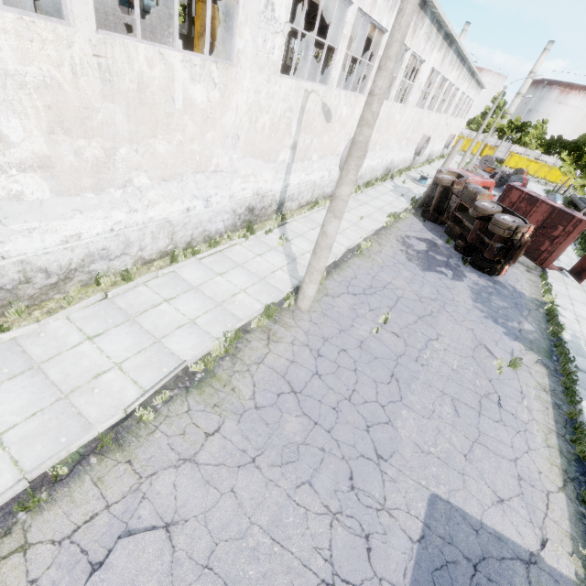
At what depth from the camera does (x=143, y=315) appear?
748 centimetres

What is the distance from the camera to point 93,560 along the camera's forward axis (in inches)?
157

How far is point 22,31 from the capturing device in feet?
15.1

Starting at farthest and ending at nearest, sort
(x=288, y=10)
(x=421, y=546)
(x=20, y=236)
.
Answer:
(x=288, y=10), (x=20, y=236), (x=421, y=546)

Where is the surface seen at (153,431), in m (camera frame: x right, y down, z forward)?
(-2.59, 2.57, 5.43)

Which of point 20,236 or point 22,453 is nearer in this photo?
point 22,453

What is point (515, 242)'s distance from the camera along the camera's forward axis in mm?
13484

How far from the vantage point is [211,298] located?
859 cm

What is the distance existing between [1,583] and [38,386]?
9.50 ft

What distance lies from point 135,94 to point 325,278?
7.49 m

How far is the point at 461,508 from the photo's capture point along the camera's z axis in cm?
571

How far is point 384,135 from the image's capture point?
66.6 ft

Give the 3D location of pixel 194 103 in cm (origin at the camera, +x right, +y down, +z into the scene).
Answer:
(-255, -491, 761)

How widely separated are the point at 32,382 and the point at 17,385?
0.21m

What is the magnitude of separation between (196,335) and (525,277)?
1719 cm

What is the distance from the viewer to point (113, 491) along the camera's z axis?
4625 mm

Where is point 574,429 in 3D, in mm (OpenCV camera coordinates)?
(7688, 3737, 8000)

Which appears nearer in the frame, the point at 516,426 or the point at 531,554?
the point at 531,554

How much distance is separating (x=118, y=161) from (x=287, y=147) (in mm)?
6942

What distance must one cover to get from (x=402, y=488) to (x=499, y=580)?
73.7 inches

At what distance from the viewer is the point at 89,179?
21.3 ft

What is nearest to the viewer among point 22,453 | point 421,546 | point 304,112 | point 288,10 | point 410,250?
point 22,453

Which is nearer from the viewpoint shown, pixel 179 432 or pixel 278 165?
pixel 179 432
